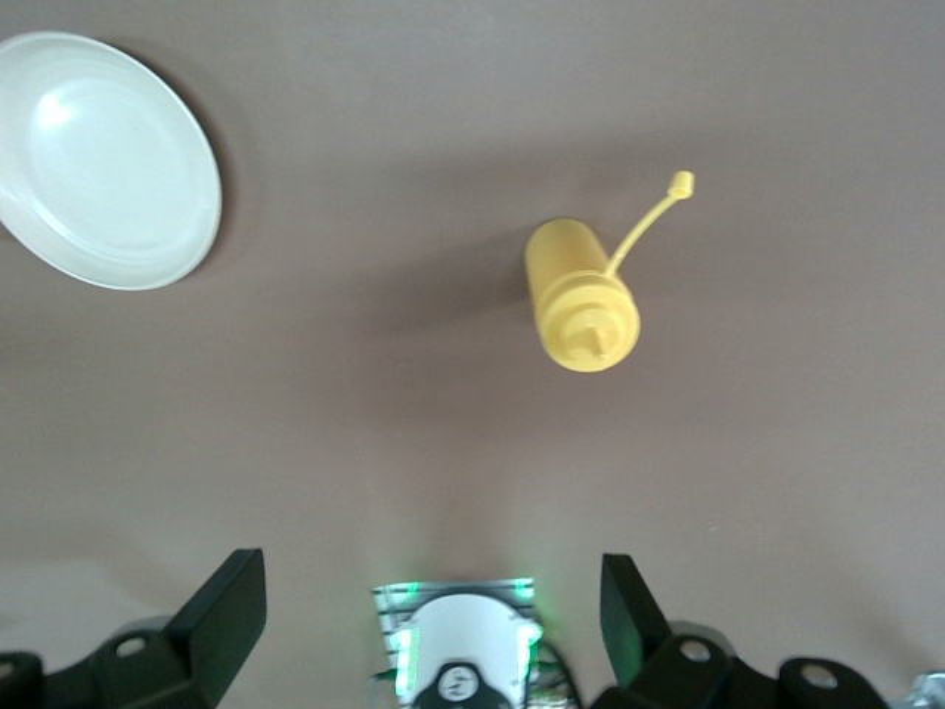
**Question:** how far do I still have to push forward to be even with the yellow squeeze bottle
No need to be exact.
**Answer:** roughly 0.20 meters

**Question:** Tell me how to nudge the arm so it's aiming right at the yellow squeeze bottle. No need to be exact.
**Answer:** right by 0.08 meters and up by 0.07 meters

